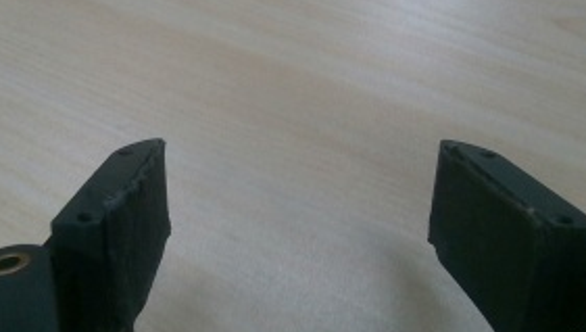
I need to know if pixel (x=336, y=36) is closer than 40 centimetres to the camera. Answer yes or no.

yes

